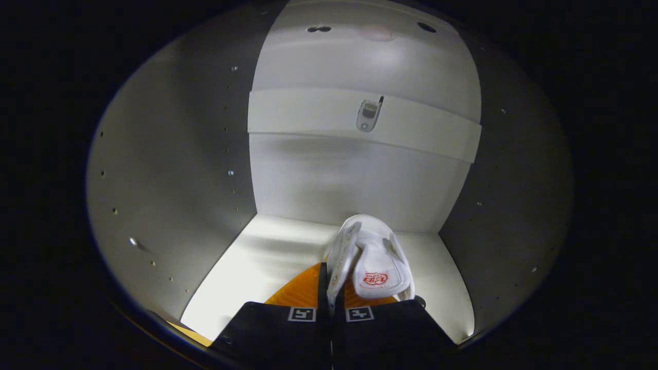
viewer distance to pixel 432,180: 220 millimetres
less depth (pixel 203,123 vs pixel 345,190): pixel 203,123
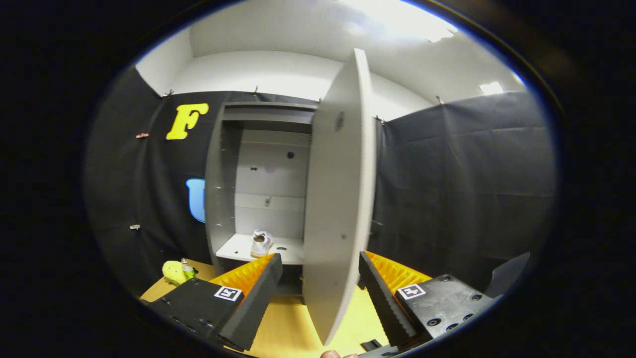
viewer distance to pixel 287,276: 625 millimetres
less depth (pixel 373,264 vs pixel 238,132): pixel 373,264
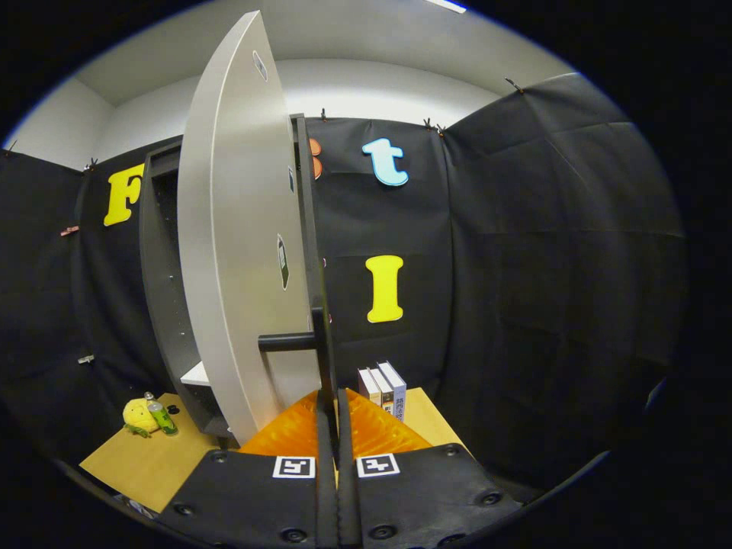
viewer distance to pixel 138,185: 657 millimetres
